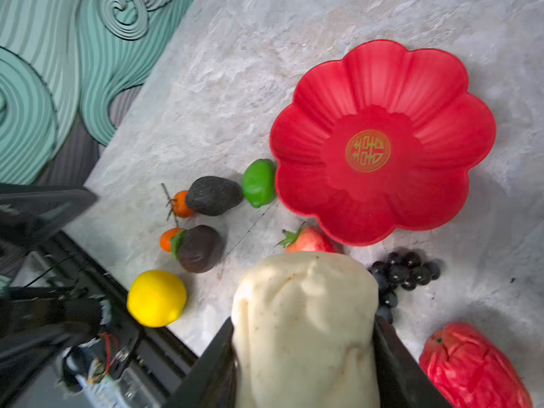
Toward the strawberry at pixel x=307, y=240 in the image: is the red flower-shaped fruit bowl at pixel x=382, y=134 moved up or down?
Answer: Down.
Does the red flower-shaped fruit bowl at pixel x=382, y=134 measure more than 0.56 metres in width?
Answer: No.
